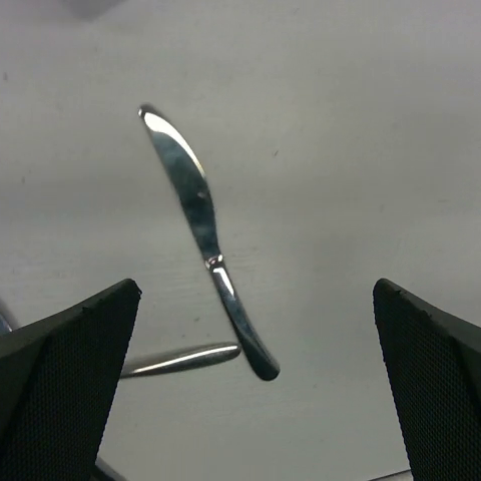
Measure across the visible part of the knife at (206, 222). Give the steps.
True span ~ 22.0 cm
Endpoints: (157, 110), (274, 377)
Apparent span = sqrt((274 - 157)**2 + (377 - 110)**2) = 292 px
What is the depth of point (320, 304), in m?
0.318
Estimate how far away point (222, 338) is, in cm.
29.8
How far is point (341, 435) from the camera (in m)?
0.356
